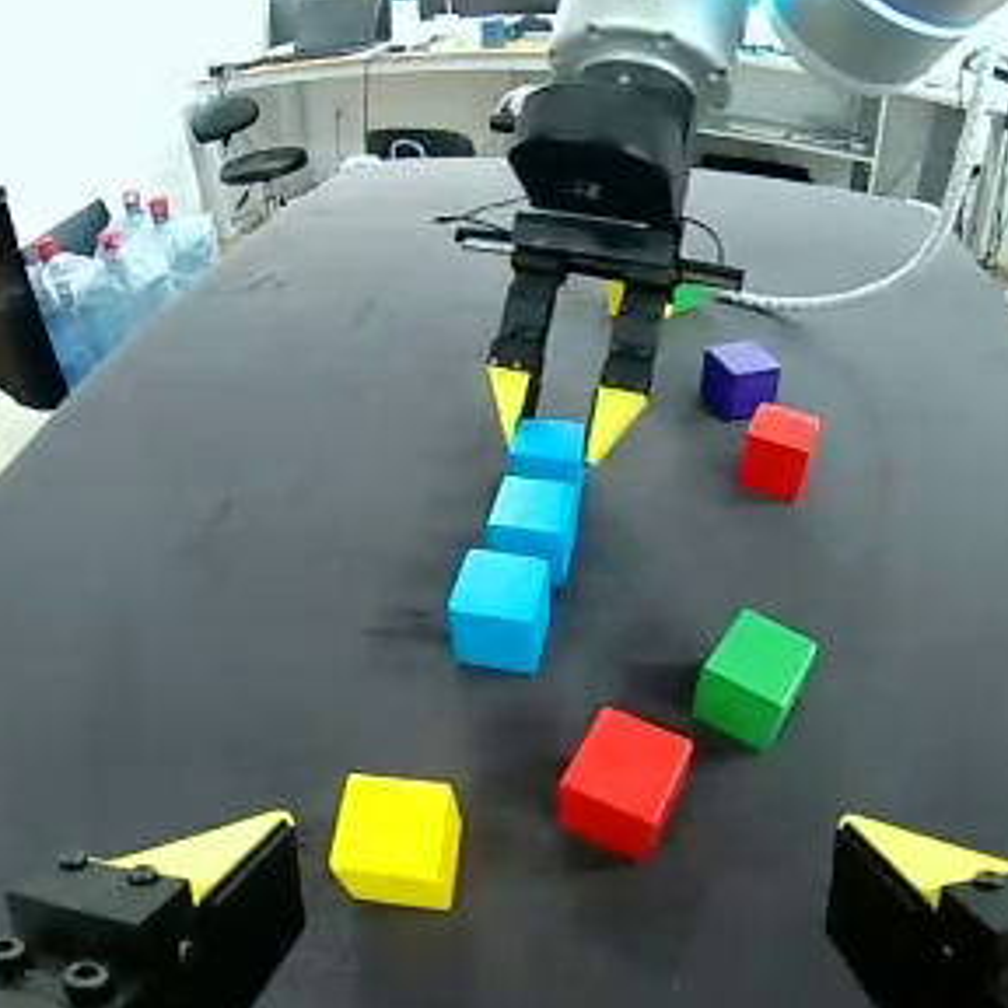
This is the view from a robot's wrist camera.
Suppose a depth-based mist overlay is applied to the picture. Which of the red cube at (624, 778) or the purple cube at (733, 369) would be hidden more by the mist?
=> the purple cube
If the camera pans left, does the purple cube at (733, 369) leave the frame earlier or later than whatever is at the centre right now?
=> earlier
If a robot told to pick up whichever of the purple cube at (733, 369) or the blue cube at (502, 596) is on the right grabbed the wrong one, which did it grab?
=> the blue cube
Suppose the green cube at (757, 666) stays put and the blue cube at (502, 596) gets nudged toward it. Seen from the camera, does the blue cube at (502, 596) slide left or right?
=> right
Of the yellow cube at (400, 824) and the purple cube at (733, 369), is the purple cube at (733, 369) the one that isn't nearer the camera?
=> yes
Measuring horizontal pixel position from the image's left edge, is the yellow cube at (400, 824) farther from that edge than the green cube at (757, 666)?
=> no
